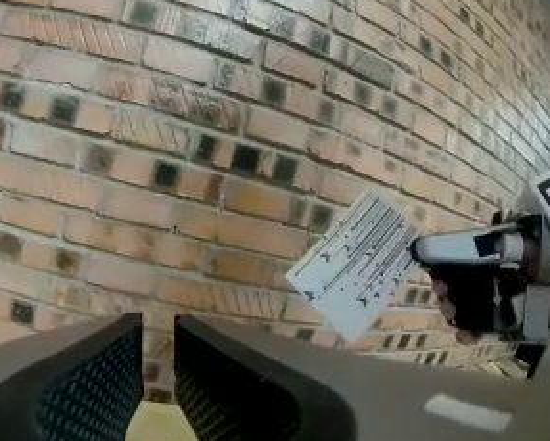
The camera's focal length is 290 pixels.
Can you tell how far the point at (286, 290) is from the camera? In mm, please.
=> 570 millimetres
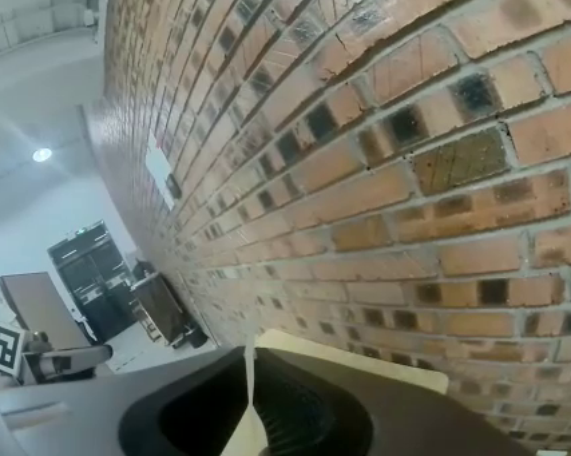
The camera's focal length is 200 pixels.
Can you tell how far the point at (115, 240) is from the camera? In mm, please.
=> 4263 millimetres
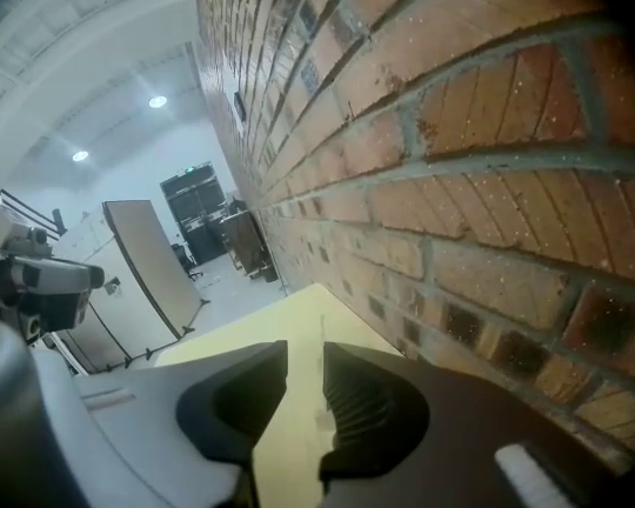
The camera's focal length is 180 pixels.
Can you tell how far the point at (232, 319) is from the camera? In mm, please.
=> 1945 millimetres
